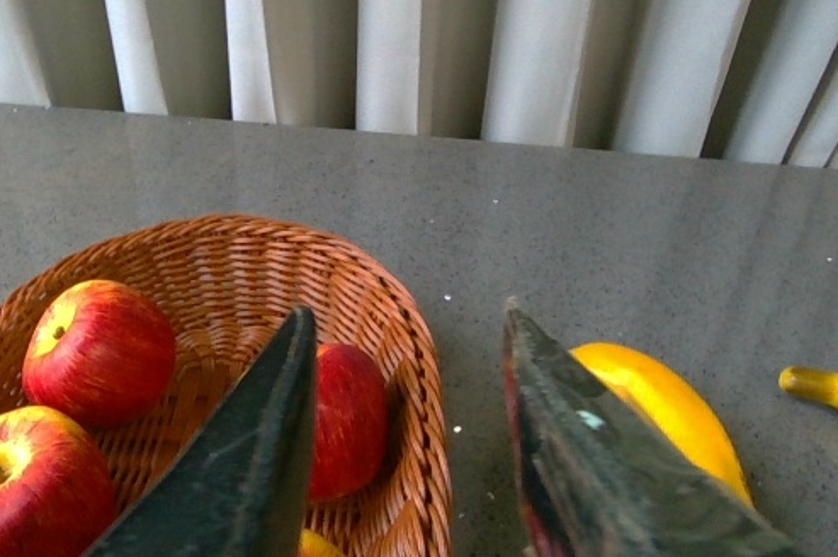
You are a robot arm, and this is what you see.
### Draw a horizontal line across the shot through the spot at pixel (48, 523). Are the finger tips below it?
No

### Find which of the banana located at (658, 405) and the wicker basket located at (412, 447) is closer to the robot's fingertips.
The wicker basket

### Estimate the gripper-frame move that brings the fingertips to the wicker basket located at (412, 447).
Right by 21 mm, down by 173 mm and forward by 117 mm

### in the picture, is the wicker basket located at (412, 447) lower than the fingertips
Yes

